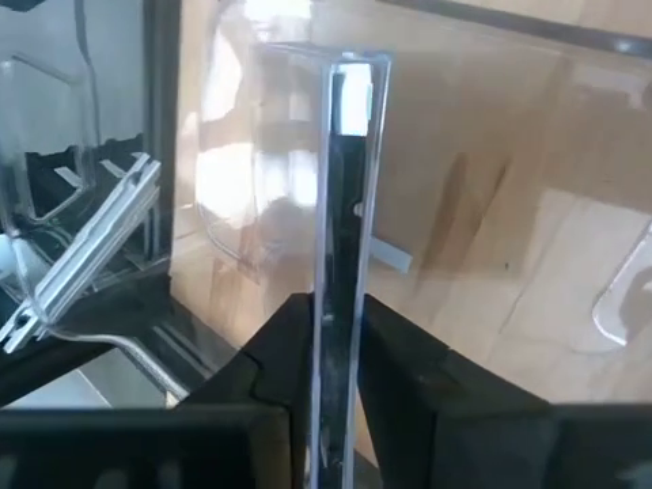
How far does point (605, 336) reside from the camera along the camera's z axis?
158mm

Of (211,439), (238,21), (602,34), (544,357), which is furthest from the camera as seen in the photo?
(238,21)

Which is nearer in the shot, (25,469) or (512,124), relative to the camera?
(25,469)

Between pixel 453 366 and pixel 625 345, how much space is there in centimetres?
11.9

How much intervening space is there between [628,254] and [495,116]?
6.1 centimetres

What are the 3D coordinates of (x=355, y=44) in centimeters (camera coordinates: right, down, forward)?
(1.2, -8.2, 18.1)

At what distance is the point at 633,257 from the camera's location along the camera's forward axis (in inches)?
5.74

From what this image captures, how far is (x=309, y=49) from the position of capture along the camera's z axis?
195mm

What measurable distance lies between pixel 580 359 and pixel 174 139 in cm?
24.4

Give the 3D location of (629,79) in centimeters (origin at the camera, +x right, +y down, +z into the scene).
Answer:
(8.7, -4.7, 13.3)

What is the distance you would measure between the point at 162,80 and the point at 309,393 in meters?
0.24

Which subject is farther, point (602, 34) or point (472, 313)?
point (472, 313)

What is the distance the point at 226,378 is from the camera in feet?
0.21

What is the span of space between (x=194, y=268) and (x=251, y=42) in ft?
0.52

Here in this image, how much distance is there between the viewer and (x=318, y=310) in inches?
3.59

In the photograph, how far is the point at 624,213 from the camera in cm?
14.3

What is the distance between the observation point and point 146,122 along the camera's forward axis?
28.9cm

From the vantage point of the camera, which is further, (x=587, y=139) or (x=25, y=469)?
(x=587, y=139)

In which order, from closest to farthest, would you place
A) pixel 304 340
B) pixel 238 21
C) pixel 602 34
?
1. pixel 304 340
2. pixel 602 34
3. pixel 238 21

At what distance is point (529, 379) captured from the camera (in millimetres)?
179

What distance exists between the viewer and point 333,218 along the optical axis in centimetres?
8.5

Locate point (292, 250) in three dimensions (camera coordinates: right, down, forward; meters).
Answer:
(-0.019, 0.003, 0.237)

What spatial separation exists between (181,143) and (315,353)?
0.22 meters
